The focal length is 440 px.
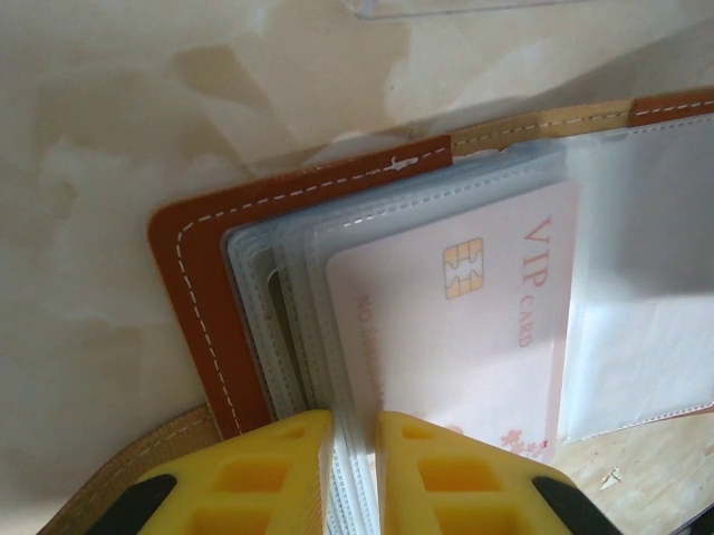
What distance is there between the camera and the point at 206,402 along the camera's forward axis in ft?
0.274

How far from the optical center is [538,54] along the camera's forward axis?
0.090 metres

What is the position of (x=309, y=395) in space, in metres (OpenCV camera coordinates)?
(-0.008, 0.025, 0.088)

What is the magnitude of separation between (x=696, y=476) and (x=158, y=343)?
12.13 inches

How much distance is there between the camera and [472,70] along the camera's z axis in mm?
85

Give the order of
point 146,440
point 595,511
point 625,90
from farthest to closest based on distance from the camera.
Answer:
1. point 625,90
2. point 146,440
3. point 595,511

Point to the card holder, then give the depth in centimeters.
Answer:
(190,290), 7.3 centimeters

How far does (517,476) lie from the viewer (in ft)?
0.209

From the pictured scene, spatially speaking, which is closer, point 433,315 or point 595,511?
point 595,511

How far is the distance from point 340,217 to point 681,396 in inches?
5.35

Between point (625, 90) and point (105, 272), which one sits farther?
point (625, 90)

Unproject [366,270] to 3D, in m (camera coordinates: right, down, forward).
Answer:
(0.003, 0.000, 0.076)

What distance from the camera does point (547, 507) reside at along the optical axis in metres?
0.056

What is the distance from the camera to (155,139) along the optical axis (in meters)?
0.066

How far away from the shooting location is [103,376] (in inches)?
3.02

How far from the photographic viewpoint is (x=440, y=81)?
0.083m

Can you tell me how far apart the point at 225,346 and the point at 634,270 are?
0.326ft

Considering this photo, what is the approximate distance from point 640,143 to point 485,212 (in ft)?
0.141
